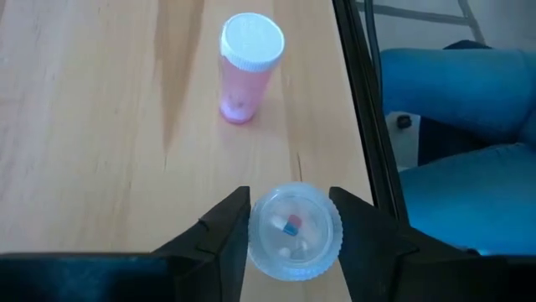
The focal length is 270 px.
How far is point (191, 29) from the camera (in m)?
0.182
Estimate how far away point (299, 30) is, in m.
0.203
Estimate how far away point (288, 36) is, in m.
0.199
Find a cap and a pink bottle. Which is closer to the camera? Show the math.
Cap: at (295, 218), depth ≈ 8.6 cm
Pink bottle: at (252, 40), depth ≈ 11.2 cm
Compare the depths: 8.6 < 11.2
Closer: cap
